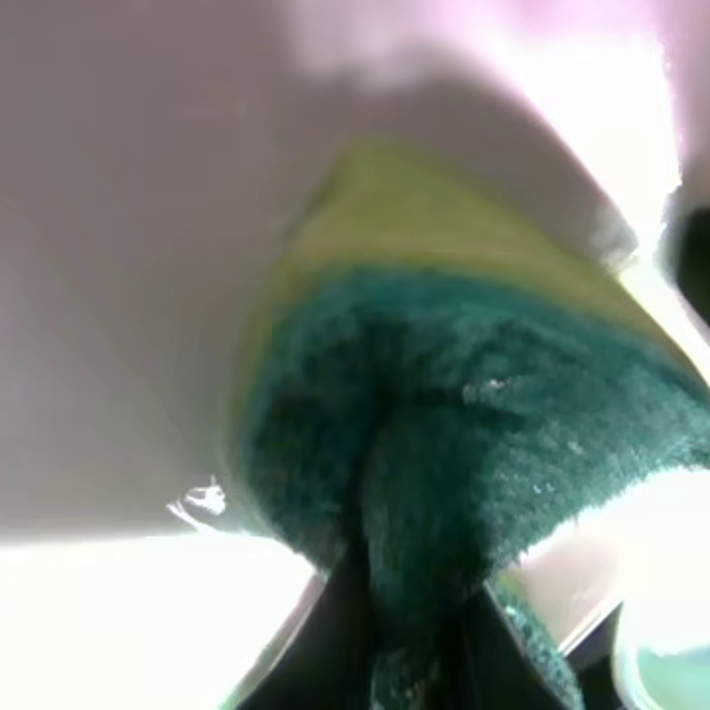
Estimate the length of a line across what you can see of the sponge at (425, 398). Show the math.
True span ≈ 5.9 cm
Opposite edges: (265, 522), (595, 268)
Span in pixels = √((595 − 265)² + (522 − 268)²) = 416 px
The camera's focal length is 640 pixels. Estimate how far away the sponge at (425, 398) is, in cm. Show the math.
Depth = focal length × true span ÷ span in pixels = 640 × 5.9 ÷ 416 = 9.1 cm
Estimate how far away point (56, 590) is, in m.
0.086
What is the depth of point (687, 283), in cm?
9.8
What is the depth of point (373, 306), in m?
0.078
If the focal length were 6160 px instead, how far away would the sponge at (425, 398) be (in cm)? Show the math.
Depth = focal length × true span ÷ span in pixels = 6160 × 5.9 ÷ 416 = 87.4 cm
